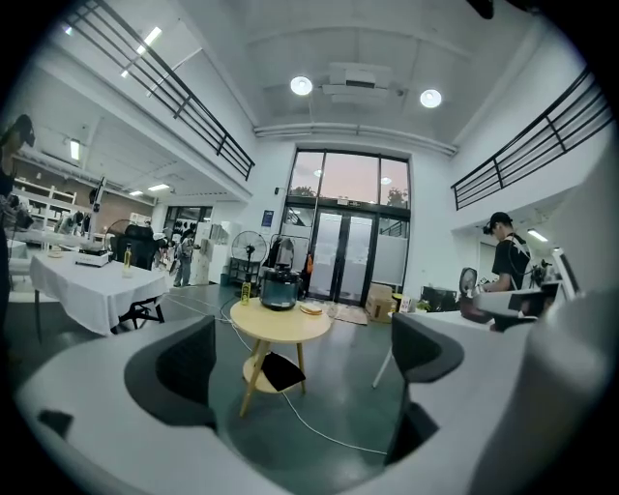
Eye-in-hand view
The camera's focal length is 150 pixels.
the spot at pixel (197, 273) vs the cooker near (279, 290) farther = spot at pixel (197, 273)
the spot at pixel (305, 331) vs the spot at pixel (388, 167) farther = spot at pixel (388, 167)
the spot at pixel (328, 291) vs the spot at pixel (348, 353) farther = spot at pixel (328, 291)
